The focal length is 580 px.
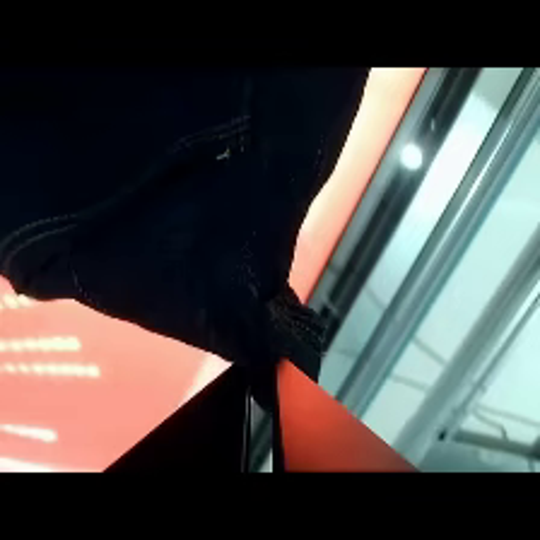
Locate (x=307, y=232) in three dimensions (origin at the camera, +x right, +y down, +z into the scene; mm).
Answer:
(35, -29, 365)

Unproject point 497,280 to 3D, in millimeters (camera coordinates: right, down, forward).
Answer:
(167, 1, 393)

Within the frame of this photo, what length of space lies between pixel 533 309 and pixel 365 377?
128 millimetres

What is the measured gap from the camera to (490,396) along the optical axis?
17.30 inches

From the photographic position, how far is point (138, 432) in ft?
1.344

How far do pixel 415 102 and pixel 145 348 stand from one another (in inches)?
8.81

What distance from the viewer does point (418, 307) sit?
394 mm

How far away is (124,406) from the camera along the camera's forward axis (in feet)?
1.298

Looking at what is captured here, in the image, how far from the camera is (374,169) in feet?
1.161

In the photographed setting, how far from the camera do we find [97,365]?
14.79 inches

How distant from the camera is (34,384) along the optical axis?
1.228 feet

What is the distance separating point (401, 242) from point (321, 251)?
0.052 meters

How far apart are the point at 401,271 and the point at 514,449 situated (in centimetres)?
20.5

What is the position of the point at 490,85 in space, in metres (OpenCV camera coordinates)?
(0.137, -0.111, 0.332)

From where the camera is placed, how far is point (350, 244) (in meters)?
0.374

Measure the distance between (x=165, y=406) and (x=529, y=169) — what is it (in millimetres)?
284

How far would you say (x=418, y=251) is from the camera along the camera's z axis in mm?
381

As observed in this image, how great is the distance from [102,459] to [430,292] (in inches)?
10.18
